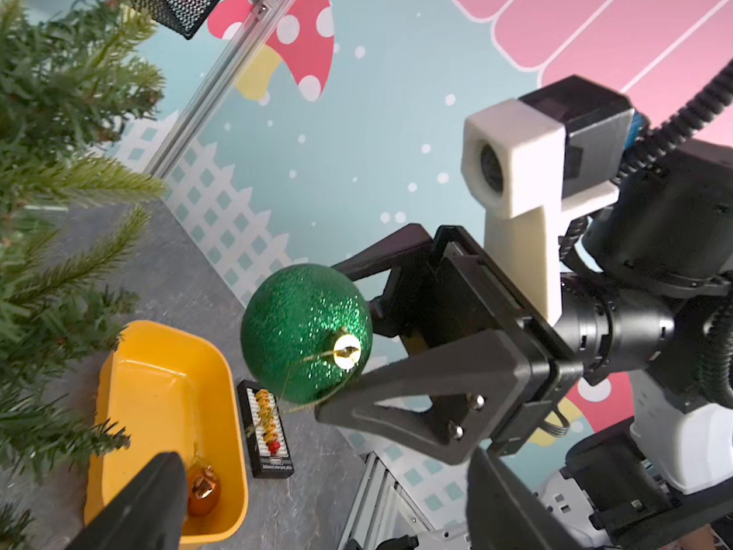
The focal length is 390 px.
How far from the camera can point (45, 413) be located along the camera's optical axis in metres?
0.159

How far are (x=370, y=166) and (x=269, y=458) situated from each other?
497mm

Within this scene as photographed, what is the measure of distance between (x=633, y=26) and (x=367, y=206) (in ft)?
1.483

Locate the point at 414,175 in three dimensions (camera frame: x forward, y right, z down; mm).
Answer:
(718, 81, -166)

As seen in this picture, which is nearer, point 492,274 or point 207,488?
point 492,274

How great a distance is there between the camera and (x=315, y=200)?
0.764 meters

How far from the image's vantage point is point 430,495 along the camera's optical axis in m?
0.820

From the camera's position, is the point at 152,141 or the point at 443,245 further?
the point at 152,141

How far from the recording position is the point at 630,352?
8.79 inches

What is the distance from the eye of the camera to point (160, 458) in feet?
0.262

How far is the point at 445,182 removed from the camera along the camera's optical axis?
0.709m

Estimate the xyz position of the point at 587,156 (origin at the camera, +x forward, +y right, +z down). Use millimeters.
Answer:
(148, 75, -38)

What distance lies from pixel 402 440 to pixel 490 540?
0.091 meters

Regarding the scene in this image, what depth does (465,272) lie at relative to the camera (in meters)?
0.193

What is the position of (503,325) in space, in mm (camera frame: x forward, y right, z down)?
(171, 55, 20)

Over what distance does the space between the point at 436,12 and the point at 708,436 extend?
65.5 centimetres

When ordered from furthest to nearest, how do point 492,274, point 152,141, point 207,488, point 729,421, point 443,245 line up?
1. point 152,141
2. point 207,488
3. point 729,421
4. point 443,245
5. point 492,274

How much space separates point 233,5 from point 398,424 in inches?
30.09

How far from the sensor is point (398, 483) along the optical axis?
2.734 ft

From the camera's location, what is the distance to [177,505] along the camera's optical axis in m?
0.086

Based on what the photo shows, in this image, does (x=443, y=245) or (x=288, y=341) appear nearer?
(x=288, y=341)

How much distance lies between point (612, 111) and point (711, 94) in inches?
1.44

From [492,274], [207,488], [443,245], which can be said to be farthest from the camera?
[207,488]
